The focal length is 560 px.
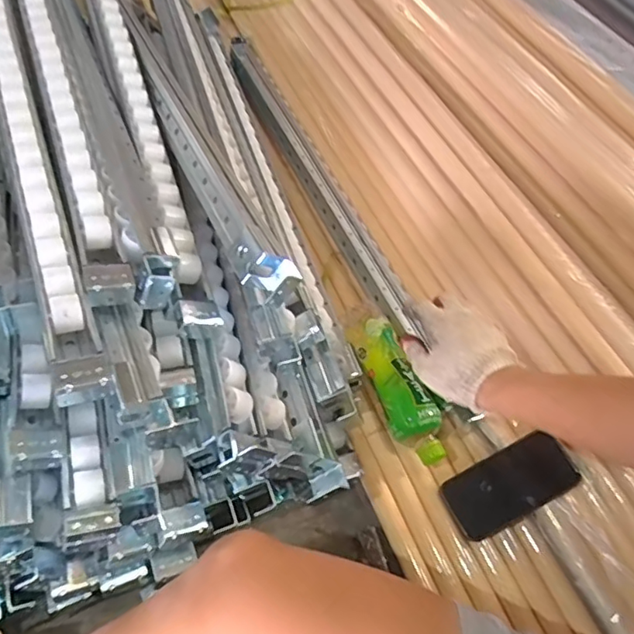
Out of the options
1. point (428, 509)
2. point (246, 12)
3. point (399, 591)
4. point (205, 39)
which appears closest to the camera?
point (399, 591)

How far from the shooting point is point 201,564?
0.495 metres

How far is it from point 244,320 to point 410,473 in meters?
0.273

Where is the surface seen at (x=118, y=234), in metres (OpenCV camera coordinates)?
(-0.206, -0.086, 0.579)

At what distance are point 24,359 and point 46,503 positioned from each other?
15.0 centimetres

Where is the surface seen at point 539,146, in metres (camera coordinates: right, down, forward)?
(0.336, -0.258, 0.838)

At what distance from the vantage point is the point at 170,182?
0.668 metres

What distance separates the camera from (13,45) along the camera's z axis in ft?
2.325

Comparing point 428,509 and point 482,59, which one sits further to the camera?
point 482,59

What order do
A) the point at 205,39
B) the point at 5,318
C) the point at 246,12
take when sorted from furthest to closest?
the point at 246,12
the point at 205,39
the point at 5,318

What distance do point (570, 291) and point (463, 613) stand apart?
0.419 m

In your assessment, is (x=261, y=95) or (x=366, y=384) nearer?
(x=366, y=384)

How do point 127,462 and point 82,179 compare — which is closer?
point 127,462

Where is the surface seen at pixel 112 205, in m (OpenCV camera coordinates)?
(-0.221, -0.120, 0.602)

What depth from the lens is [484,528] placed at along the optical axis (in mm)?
639

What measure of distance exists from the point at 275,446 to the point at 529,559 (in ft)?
1.040

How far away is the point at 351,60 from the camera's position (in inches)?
40.77

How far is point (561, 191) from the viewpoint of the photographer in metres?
0.813

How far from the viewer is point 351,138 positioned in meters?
0.971

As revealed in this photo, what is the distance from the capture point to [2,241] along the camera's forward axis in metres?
0.577

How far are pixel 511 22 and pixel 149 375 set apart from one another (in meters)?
0.934

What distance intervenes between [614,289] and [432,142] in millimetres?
350

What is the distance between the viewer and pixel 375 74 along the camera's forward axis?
0.994 m
